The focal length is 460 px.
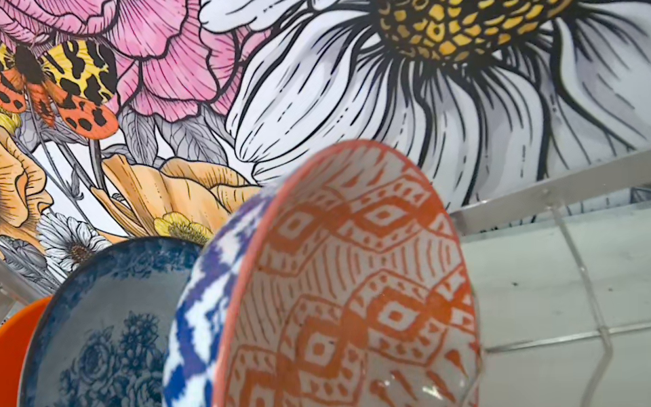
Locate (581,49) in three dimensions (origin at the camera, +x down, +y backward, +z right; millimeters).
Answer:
(-59, -222, 102)

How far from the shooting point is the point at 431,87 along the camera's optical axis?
0.246 meters

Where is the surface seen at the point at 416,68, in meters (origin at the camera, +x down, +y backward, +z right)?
(-0.061, -0.240, 0.041)

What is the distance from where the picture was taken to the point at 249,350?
0.419 feet

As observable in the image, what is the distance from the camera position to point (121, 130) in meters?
0.319

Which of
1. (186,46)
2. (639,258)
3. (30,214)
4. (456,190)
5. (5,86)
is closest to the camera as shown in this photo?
(639,258)

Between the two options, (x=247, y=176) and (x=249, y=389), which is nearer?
(x=249, y=389)

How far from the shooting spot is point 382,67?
0.244m

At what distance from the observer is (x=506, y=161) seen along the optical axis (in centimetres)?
26.6

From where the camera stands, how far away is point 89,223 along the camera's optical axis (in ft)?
1.374

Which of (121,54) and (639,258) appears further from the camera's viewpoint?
(121,54)

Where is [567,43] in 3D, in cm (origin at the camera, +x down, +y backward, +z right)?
(-6.2, -22.1, 9.6)

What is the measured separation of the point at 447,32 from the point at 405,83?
0.030 metres

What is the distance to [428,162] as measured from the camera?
27.7cm

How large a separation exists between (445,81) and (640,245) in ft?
0.344

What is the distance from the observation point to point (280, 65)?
25.4 centimetres

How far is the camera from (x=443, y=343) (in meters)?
0.161

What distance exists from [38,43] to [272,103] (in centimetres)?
16.8

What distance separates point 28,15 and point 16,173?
0.617 feet

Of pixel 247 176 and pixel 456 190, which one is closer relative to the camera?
pixel 456 190

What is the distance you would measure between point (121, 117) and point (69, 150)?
3.16 inches

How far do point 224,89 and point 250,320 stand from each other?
0.177 m

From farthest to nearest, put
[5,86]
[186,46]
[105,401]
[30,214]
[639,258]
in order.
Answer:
[30,214] → [5,86] → [186,46] → [639,258] → [105,401]
